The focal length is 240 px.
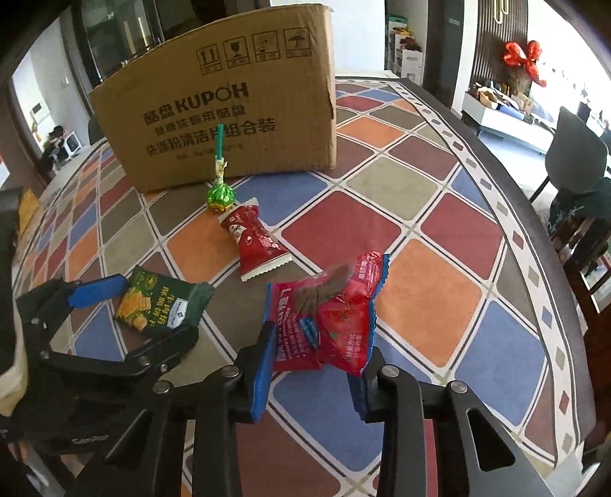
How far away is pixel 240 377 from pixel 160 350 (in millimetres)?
60

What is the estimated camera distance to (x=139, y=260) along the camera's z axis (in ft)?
0.575

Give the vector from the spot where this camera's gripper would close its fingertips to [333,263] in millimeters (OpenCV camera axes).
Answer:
(15, -36, 27)

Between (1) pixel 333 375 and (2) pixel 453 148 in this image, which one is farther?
(2) pixel 453 148

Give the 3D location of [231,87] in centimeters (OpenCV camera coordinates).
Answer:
(-5.8, -13.0, 13.2)

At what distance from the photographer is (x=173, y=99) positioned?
0.133m

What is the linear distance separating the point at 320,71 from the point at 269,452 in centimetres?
23.7

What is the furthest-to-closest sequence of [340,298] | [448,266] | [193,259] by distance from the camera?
1. [193,259]
2. [448,266]
3. [340,298]

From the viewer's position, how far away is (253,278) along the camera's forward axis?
6.10 inches

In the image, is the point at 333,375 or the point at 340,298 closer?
the point at 340,298

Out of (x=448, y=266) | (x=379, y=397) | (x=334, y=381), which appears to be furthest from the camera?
(x=448, y=266)

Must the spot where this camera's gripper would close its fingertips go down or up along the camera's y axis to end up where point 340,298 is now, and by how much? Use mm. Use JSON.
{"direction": "up", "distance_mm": 23}

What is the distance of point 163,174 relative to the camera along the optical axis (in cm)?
20.2

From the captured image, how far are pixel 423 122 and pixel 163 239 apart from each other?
0.359m

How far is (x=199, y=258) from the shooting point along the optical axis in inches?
6.64

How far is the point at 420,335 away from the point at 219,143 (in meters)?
0.189

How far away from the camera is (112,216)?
8.68 inches

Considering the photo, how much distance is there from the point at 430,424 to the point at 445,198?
17.9 centimetres

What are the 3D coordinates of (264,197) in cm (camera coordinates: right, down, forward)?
(-3.9, -5.7, 19.7)

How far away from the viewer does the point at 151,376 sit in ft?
0.272

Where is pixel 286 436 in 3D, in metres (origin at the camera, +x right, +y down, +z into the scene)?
(-0.012, 0.092, 0.101)

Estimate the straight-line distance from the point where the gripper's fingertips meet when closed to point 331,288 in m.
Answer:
0.041

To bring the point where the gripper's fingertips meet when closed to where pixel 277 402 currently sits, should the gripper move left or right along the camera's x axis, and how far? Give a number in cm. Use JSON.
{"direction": "left", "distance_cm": 1.8}

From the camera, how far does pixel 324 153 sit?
0.611 feet

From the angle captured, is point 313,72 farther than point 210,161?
No

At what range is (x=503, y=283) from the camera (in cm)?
13.3

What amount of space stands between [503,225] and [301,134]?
199 mm
